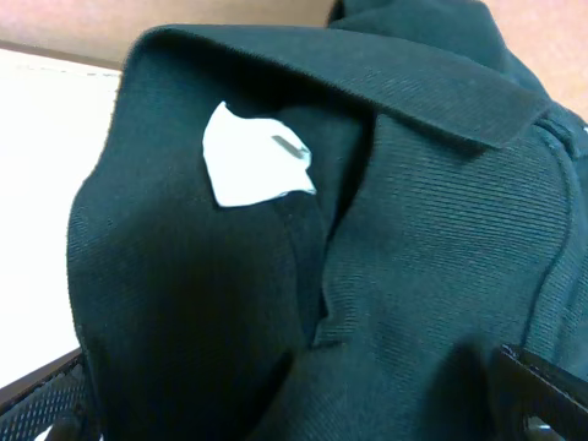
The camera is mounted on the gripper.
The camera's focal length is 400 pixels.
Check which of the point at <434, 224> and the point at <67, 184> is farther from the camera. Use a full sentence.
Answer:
Of the two, the point at <434, 224> and the point at <67, 184>, the farther is the point at <67, 184>.
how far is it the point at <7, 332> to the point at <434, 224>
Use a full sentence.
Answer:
The segment joining the point at <7, 332> and the point at <434, 224> has a length of 24.8 centimeters.
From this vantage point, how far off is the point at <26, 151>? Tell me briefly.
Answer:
The point at <26, 151> sits 24.8 centimeters from the camera.
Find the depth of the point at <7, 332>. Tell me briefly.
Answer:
The scene depth at the point at <7, 332> is 22.9 centimeters.
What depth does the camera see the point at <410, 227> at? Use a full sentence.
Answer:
From the look of it, the point at <410, 227> is 9.1 centimeters from the camera.
